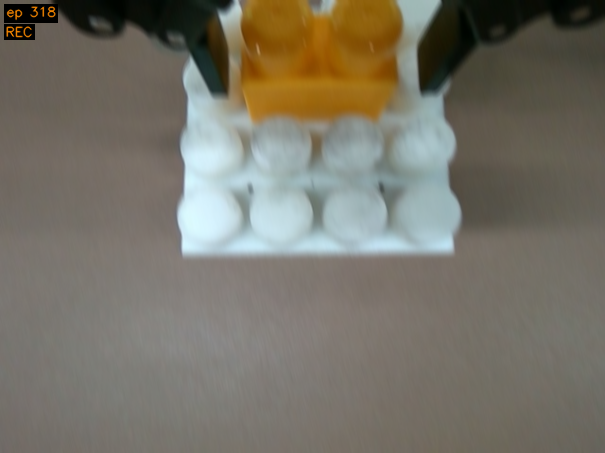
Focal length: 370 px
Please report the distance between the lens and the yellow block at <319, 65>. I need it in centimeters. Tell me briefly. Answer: The yellow block at <319, 65> appears at a camera distance of 14.2cm.
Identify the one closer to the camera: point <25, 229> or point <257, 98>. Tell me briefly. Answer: Comparing point <25, 229> and point <257, 98>, the smaller distance from the camera belongs to point <257, 98>.
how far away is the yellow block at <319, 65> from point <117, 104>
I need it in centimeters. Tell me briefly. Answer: The Euclidean distance from point <117, 104> to the yellow block at <319, 65> measures 11.3cm.
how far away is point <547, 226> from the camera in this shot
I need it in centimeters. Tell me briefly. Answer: Point <547, 226> has a depth from the camera of 17.6cm.
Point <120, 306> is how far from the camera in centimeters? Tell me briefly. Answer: Measured from the camera, point <120, 306> is 17.4cm away.
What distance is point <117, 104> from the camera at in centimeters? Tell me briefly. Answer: Measured from the camera, point <117, 104> is 18.9cm away.
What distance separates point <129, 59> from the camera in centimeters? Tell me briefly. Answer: The camera is separated from point <129, 59> by 19.2cm.
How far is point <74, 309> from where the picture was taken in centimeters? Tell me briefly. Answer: Point <74, 309> lies at roughly 17.4cm from the camera.
